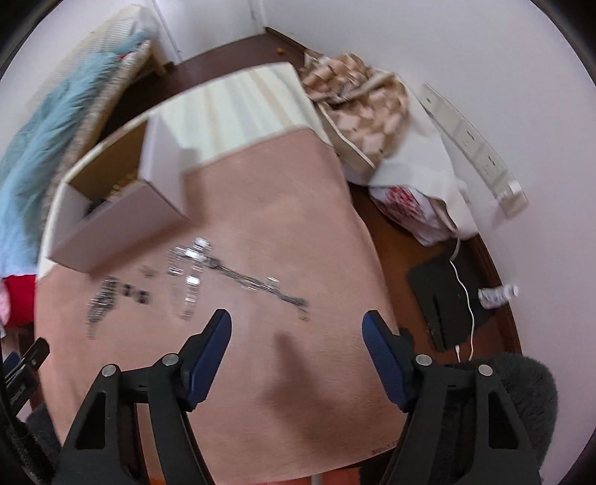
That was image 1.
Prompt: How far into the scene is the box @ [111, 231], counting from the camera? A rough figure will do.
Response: 17 centimeters.

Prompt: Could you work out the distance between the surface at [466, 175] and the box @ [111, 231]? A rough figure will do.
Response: 76 centimeters.

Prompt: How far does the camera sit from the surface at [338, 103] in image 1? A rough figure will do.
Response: 62 centimeters.

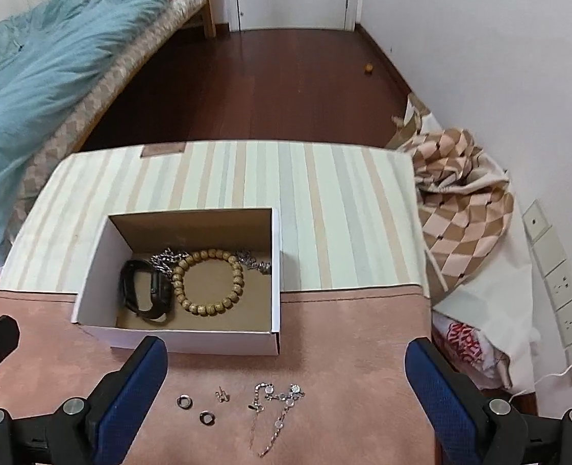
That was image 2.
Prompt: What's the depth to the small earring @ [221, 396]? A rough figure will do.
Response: 25 centimeters.

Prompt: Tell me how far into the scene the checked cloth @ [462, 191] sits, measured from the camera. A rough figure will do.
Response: 69 centimeters.

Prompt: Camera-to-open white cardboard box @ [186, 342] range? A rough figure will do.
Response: 24 centimeters.

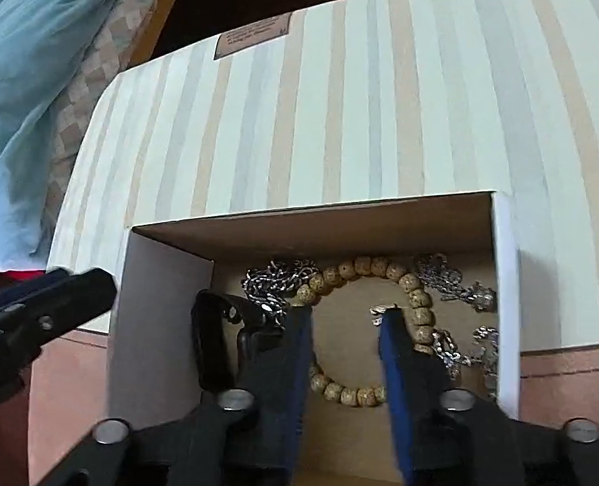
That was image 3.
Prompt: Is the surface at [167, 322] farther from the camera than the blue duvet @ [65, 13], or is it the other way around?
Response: The blue duvet @ [65, 13].

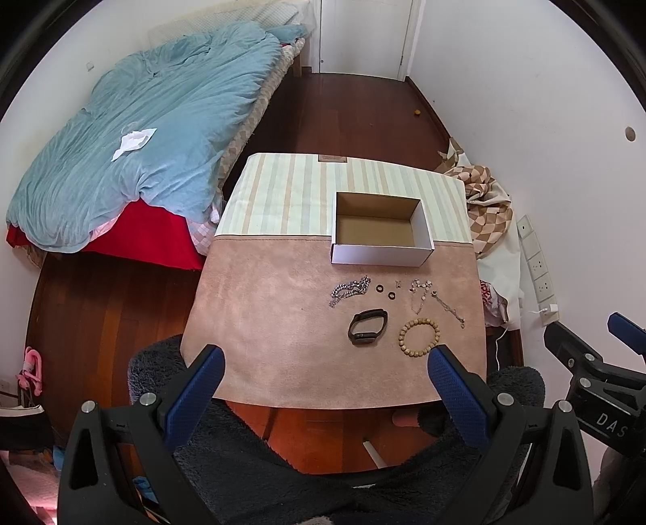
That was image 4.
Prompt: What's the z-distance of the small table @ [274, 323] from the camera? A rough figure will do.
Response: 42 centimeters.

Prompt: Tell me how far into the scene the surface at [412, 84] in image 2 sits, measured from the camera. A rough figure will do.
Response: 129 centimeters.

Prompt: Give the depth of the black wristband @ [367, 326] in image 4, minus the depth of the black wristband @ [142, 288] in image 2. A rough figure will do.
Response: 10 centimeters.

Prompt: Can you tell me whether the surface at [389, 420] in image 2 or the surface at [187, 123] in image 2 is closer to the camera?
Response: The surface at [389, 420] in image 2.

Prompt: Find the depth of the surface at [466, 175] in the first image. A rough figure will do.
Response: 49 centimeters.

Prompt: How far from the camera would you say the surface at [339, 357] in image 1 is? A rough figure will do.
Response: 16 centimeters.

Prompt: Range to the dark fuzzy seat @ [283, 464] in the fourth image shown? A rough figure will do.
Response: 30 centimeters.

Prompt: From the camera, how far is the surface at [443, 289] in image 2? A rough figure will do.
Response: 64 centimeters.

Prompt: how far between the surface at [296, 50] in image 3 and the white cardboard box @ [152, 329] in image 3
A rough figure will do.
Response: 21 centimeters.

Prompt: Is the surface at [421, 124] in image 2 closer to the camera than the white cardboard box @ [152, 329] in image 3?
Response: No.

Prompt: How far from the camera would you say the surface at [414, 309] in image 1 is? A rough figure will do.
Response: 57 centimeters.

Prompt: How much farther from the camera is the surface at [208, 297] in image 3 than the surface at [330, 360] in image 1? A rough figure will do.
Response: 8 centimeters.

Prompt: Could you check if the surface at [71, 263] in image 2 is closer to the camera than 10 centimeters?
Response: No.

